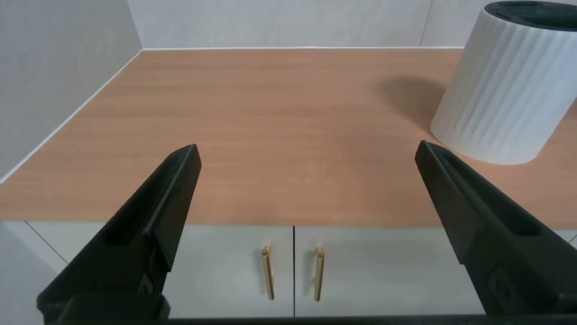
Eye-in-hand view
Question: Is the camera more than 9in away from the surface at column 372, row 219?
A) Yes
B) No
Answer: A

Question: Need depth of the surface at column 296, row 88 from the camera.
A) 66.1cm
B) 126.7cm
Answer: A

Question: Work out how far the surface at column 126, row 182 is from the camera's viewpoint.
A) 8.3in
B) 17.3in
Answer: B

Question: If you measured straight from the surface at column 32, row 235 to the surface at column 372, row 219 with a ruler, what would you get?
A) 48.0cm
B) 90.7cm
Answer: A

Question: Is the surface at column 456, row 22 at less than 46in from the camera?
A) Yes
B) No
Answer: A

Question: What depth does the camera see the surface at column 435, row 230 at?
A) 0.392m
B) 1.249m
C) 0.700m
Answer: A

